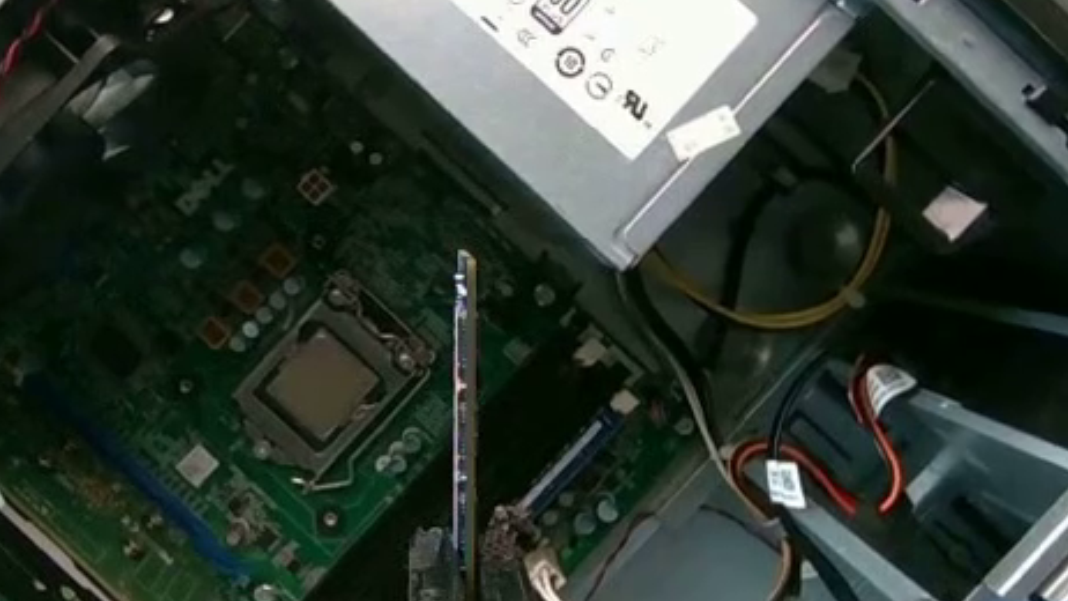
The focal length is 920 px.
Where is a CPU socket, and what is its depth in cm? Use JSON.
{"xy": [336, 375], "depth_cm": 34.3}
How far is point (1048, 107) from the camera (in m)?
0.192
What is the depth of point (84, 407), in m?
0.351
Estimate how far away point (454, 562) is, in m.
0.149
